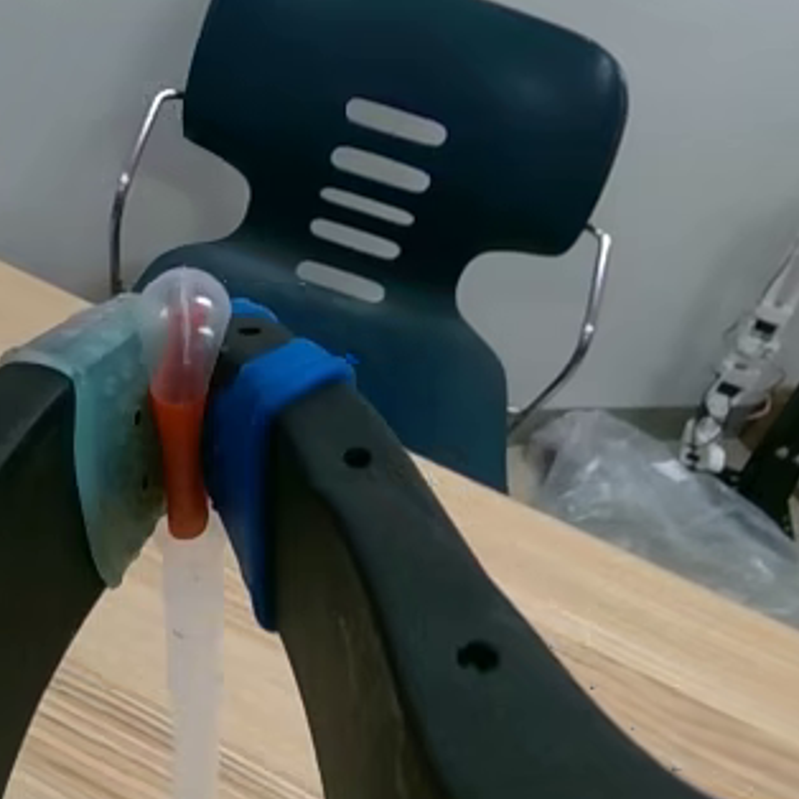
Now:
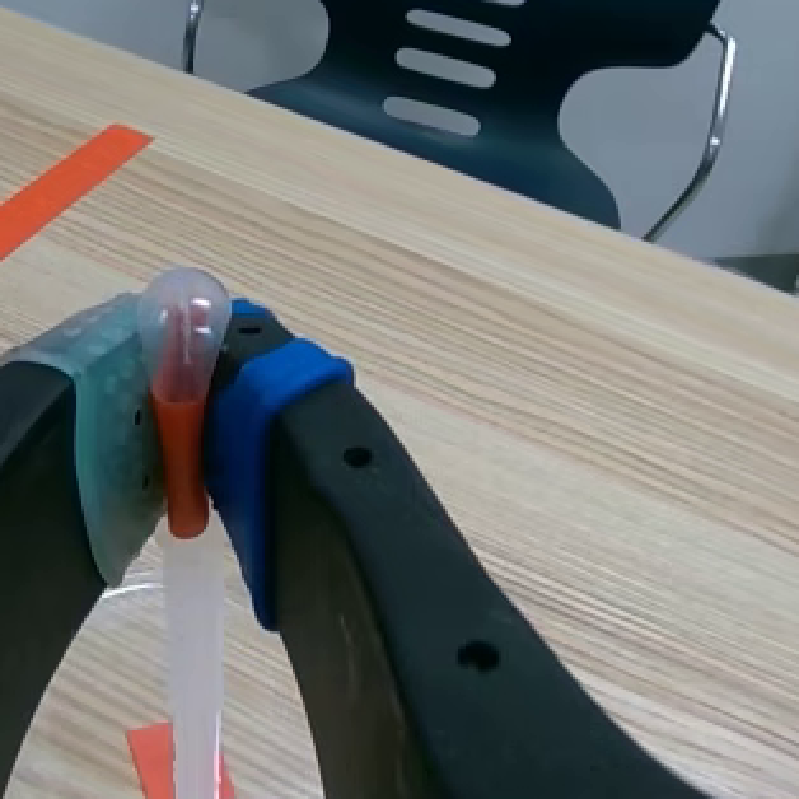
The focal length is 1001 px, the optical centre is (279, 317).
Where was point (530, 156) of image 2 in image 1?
[429, 323]
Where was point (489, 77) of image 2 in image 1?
[394, 250]
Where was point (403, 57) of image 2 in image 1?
[317, 226]
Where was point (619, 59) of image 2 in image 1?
[510, 244]
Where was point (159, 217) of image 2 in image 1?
hidden
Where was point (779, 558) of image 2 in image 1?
hidden
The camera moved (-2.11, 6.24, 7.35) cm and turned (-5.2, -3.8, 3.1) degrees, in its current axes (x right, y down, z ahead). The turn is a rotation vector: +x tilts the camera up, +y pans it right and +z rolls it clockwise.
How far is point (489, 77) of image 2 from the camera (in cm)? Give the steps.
In image 1: (394, 250)
Lens distortion: small
With the camera's turn undone = (394, 250) rotated by (5.2, 3.8, -3.1) degrees = (457, 149)
Disparity in y = 149 − 77 = 72 px
Pixels from centre = 149 − 317 = -168 px
Depth = (focal length × move down − pixels from centre × move ahead) ÷ disparity = (1001 × 6.24 − (-168) × 7.35) ÷ 72 = (6246.24 − (-1234.8)) ÷ 72 = 7481.04 ÷ 72 = 103.9 cm
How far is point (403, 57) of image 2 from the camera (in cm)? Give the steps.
In image 1: (317, 226)
Lens distortion: small
With the camera's turn undone = (317, 226) rotated by (5.2, 3.8, -3.1) degrees = (377, 129)
Disparity in y = 129 − 57 = 72 px
Pixels from centre = 129 − 317 = -188 px
Depth = (focal length × move down − pixels from centre × move ahead) ÷ disparity = (1001 × 6.24 − (-188) × 7.35) ÷ 72 = (6246.24 − (-1381.8)) ÷ 72 = 7628.04 ÷ 72 = 105.9 cm
